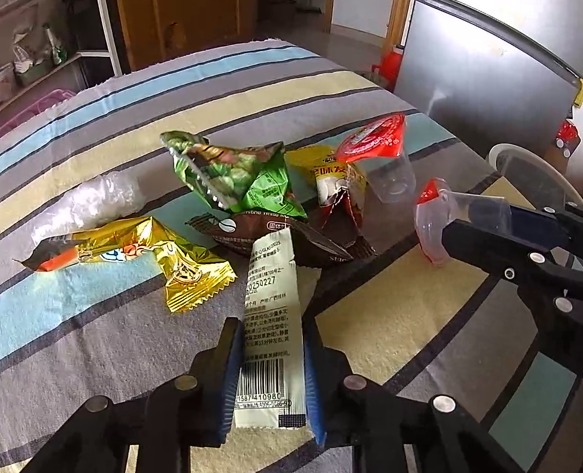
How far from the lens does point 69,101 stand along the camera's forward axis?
10.07 inches

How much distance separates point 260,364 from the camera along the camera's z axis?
0.344 feet

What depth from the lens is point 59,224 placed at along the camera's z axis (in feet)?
0.426

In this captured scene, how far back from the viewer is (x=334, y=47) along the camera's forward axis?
1.882 meters

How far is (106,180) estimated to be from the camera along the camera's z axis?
139 mm

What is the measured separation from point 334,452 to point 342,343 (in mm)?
50

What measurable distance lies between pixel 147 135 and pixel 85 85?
1191mm

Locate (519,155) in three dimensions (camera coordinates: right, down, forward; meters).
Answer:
(0.350, -0.128, 0.343)

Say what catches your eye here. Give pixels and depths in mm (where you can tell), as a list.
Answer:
- crumpled clear bag [97,201]
- silver fridge [507,22]
- pale green barcode wrapper [271,321]: 112 mm
- striped tablecloth [34,336]: 107 mm
- green bag [242,174]: 112 mm

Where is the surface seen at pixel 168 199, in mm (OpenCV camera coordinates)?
(-75, -23, 170)

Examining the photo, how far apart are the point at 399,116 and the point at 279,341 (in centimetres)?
13.1

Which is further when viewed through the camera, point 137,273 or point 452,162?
point 452,162

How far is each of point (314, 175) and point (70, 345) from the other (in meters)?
0.158

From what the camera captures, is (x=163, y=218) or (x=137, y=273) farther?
(x=163, y=218)

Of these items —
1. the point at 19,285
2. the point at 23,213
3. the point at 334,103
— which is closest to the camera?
the point at 19,285

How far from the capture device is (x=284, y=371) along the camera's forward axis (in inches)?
3.96

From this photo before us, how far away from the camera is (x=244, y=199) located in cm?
11.8

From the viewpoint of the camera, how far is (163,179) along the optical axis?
0.180 metres
